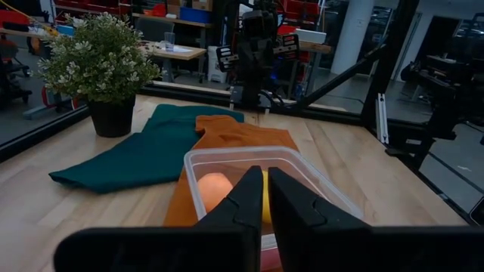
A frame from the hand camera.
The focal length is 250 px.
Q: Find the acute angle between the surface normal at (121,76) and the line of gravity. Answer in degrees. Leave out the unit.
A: 90
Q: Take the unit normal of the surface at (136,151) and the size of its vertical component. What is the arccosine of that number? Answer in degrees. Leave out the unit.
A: 2
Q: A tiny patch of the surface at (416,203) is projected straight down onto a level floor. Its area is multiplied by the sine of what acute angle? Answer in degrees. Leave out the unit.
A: 90
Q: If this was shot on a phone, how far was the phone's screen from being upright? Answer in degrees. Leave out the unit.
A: 25
